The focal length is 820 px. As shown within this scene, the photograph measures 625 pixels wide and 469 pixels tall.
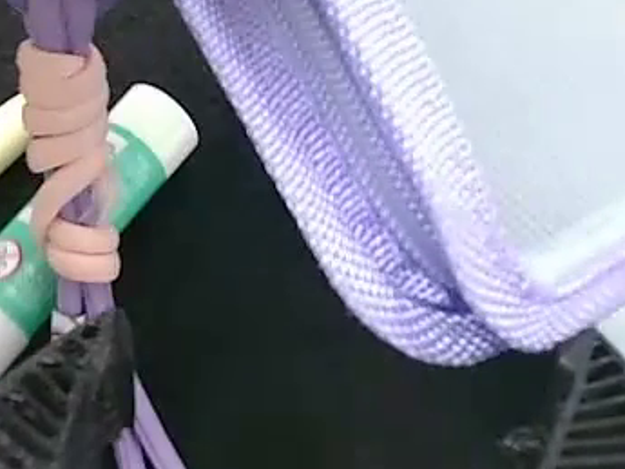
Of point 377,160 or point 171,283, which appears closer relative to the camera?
point 377,160

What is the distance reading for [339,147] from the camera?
0.12m

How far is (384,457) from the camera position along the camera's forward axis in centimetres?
18.7

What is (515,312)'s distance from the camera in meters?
0.12

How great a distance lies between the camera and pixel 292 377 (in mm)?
187

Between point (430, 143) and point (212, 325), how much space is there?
0.287 ft

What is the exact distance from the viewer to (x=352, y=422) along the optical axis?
0.19 meters

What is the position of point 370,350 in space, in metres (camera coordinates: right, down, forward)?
(0.013, 0.027, 0.194)

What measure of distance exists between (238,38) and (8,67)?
0.343ft

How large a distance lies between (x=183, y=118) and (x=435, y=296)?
0.09 meters

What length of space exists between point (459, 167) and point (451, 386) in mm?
91

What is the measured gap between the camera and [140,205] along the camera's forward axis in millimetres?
180

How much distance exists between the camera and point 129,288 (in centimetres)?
18.5

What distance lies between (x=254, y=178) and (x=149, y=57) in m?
0.04

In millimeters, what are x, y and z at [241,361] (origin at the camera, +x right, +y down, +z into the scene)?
(-16, 29, 186)

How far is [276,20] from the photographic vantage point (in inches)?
4.60

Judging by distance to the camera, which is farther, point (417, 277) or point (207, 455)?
point (207, 455)

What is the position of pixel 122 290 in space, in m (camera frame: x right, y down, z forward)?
(-0.043, 0.013, 0.184)

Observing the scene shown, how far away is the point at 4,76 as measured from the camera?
19.6 cm

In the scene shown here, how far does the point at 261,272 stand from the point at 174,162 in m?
0.03
